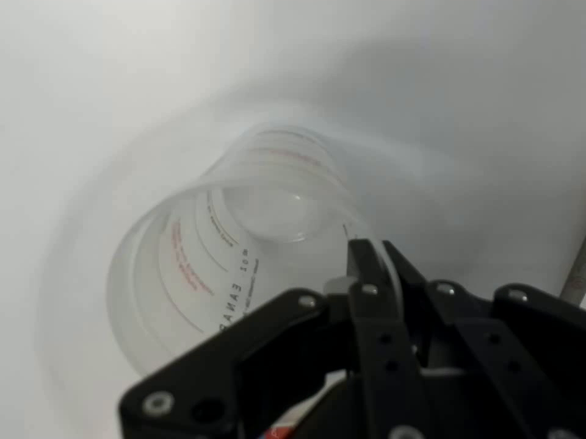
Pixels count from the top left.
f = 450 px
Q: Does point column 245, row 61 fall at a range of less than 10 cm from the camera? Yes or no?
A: No.
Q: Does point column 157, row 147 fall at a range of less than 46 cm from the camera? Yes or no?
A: Yes.
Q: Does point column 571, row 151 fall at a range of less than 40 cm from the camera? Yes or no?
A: Yes.
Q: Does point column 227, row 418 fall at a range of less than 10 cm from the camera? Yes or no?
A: Yes.
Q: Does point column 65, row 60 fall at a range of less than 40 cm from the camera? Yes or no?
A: Yes.
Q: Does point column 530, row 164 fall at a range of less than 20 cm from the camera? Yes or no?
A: No.
